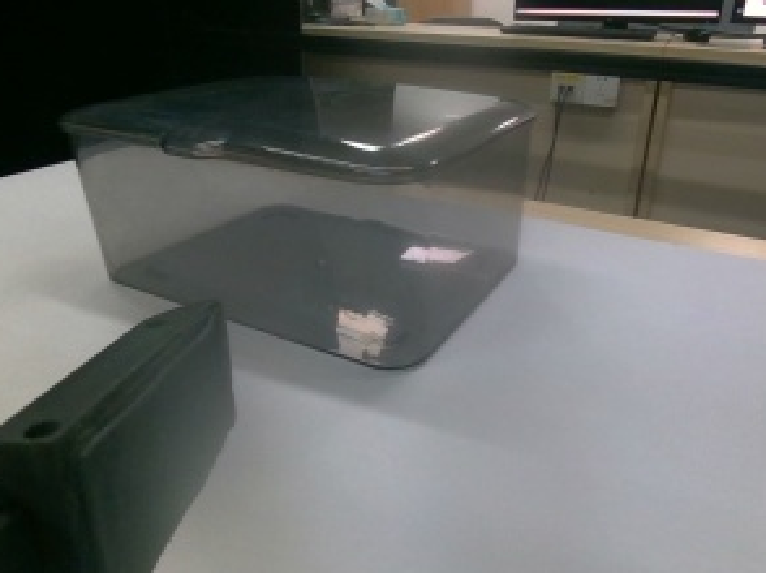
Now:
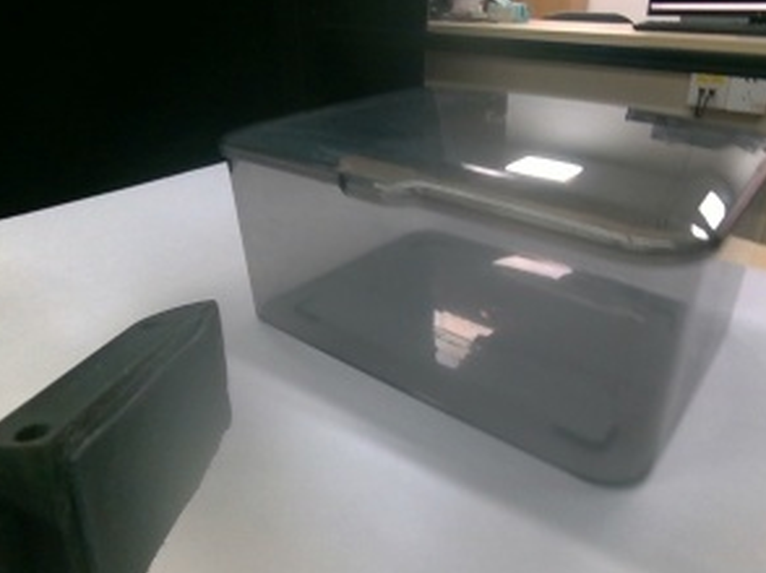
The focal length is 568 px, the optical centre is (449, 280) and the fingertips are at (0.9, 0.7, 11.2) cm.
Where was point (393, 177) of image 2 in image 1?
[203, 137]
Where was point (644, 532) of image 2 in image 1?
[415, 396]
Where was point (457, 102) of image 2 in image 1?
[282, 86]
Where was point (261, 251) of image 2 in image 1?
[111, 221]
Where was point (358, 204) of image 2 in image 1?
[178, 162]
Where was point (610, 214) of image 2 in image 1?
[359, 152]
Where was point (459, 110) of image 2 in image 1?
[281, 91]
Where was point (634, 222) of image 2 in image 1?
[375, 155]
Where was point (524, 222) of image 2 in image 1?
[298, 163]
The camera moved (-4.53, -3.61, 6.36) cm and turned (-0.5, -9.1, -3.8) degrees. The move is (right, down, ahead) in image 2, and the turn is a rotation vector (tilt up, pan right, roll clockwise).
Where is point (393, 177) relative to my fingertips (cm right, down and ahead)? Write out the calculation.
Same point in image 1: (203, 137)
Lens distortion: small
Corrected for the turn = (203, 137) rotated by (0.5, 9.1, 3.8) degrees = (313, 127)
Parallax in x = 313 − 393 = -80 px
Pixels from centre = 313 − 449 = -136 px
Depth = (focal length × move right − pixels from centre × move ahead) / parallax = (568 × (-4.53) − (-136) × 6.36) / (-80) = (-2573.04 − (-864.96)) / (-80) = -1708.08 / (-80) = 21.4 cm
Right of the camera = (x − centre x) × depth / focal length = (393 − 449) × 21.4 / 568 = -2.1 cm
Down from the camera = (y − centre y) × depth / focal length = (177 − 280) × 21.4 / 568 = -3.9 cm
From the fingertips = (right, down, depth) − fingertips = (-2.1, -3.9, 21.4) − (0.9, 0.7, 11.2) = (-3.0, -4.6, 10.2) cm
Is that point where the fingertips would close? no
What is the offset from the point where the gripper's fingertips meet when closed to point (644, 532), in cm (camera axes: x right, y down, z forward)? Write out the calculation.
Same point in image 1: (415, 396)
Lens distortion: small
Corrected for the turn = (415, 396) rotated by (0.5, 9.1, 3.8) degrees = (498, 392)
Parallax in x = 498 − 644 = -146 px
Pixels from centre = 498 − 449 = 49 px
Depth = (focal length × move right − pixels from centre × move ahead) / parallax = (568 × (-4.53) − 49 × 6.36) / (-146) = (-2573.04 − 311.64) / (-146) = -2884.68 / (-146) = 19.8 cm
Right of the camera = (x − centre x) × depth / focal length = (644 − 449) × 19.8 / 568 = 6.8 cm
Down from the camera = (y − centre y) × depth / focal length = (532 − 280) × 19.8 / 568 = 8.8 cm
From the fingertips = (right, down, depth) − fingertips = (6.8, 8.8, 19.8) − (0.9, 0.7, 11.2) = (5.9, 8.1, 8.6) cm
Is that point where the fingertips would close? no
